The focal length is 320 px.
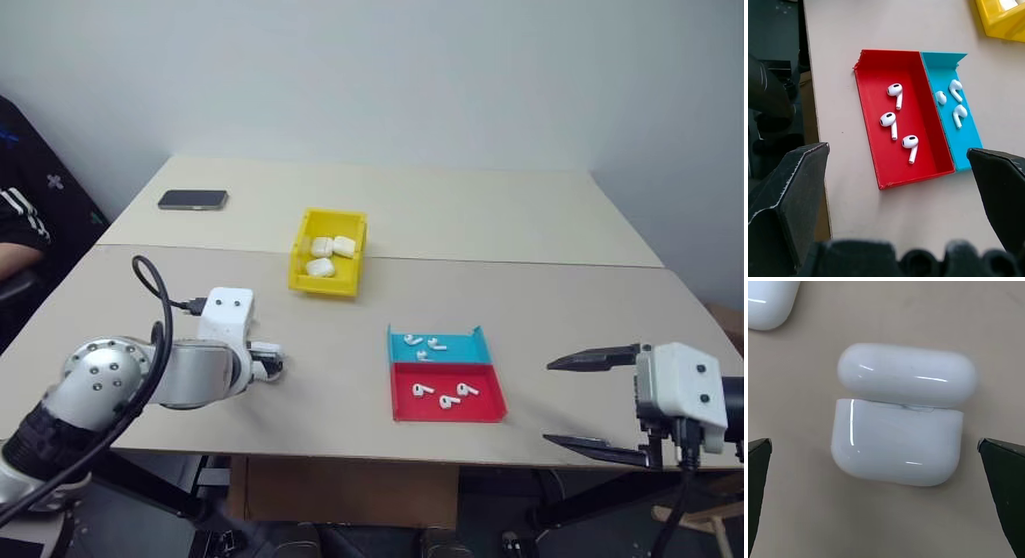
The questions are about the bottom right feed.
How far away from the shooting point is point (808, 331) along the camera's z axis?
13.8cm

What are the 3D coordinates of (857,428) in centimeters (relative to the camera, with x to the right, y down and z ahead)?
(-1.0, 0.3, 11.0)

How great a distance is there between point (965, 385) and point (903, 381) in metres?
0.02

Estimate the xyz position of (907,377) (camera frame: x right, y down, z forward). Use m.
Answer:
(0.007, -0.014, 0.106)

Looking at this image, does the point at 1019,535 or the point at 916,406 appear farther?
the point at 916,406

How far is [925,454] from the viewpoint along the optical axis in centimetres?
11.2

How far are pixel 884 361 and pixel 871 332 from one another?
41 millimetres

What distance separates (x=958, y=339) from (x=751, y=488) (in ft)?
0.35

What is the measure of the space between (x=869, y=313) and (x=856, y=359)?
0.149 ft

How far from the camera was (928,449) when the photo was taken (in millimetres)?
112

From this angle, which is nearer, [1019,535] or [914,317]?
[1019,535]

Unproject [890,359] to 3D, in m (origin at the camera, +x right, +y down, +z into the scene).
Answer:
(0.001, -0.020, 0.106)

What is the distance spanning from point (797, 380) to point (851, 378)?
0.04 meters

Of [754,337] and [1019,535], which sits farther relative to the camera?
[754,337]

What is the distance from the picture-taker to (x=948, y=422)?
114 mm

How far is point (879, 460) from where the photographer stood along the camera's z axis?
0.363 ft

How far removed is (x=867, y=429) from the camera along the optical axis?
0.11 metres

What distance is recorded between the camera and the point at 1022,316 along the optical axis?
14.8 centimetres

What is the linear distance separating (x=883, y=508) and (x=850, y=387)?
4.7 centimetres

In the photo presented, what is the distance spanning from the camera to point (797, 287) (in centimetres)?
13.4

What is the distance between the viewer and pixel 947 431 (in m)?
0.11
